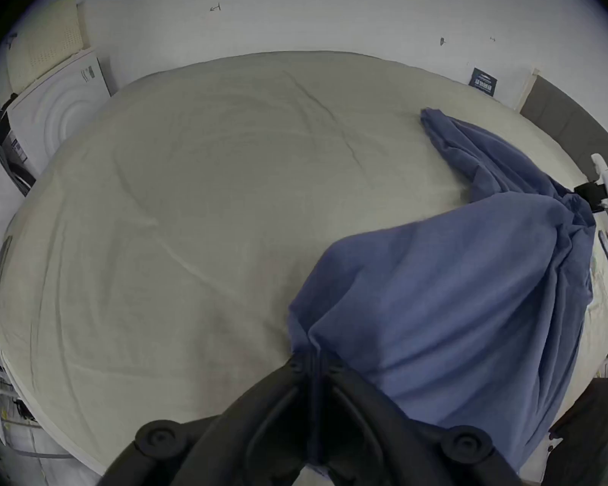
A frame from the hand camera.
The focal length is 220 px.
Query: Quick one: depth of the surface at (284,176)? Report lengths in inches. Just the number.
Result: 7.0
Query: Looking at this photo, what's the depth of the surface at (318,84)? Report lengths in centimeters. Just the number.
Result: 32.4
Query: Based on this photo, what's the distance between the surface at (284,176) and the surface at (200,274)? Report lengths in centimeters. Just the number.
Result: 10.3
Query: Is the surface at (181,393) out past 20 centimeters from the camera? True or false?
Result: false
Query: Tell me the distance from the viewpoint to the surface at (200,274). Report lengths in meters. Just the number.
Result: 0.134
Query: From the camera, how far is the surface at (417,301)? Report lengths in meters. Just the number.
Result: 0.131
